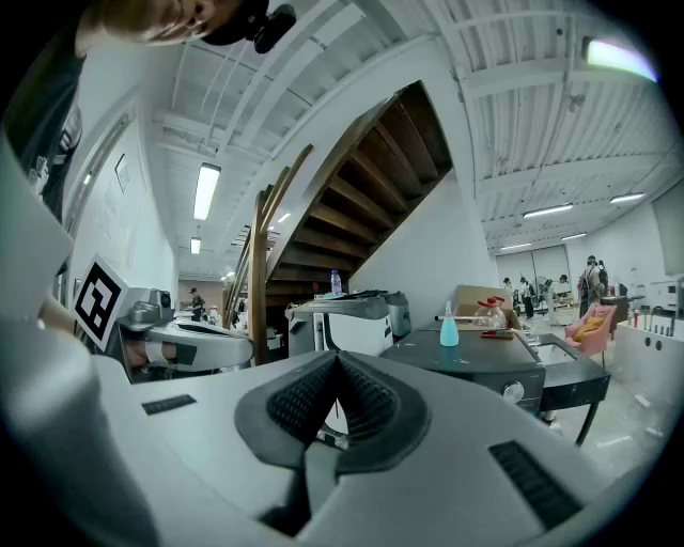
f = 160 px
Operator: Roughly how much farther back than the machine located at (481, 358) is the spot at (422, 346)?
Robot: 0.24 m
Operator: What is the depth value of the spot at (447, 293)?
Robot: 1.66 m
Operator: Which would the camera see as farther away: the spot at (392, 225) or the wooden staircase located at (353, 182)?
Robot: The spot at (392, 225)
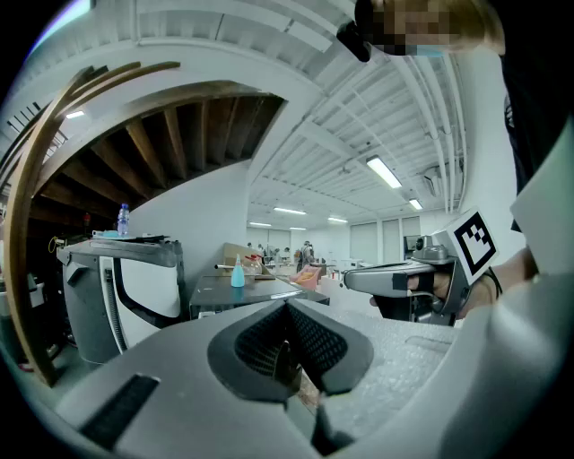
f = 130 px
Operator: Roughly how much farther back than the machine located at (229, 296) is the spot at (407, 186)?
Robot: 2.03 m
Operator: What is the depth value of the spot at (366, 143)?
Robot: 1.69 m
Operator: Which would the camera see as farther away: the spot at (313, 207) or the spot at (291, 189)?
Robot: The spot at (313, 207)
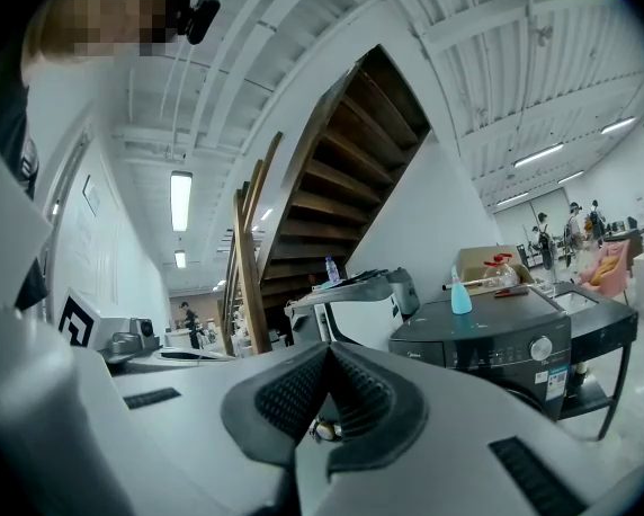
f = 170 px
Operator: Roughly how much farther back than the spot at (457, 353) is the spot at (402, 349)?
Robot: 0.15 m
Operator: What is the depth value of the spot at (249, 302)?
Robot: 1.60 m
Operator: Which would the camera see as farther away: the spot at (479, 215) or the spot at (313, 335)?
Robot: The spot at (479, 215)
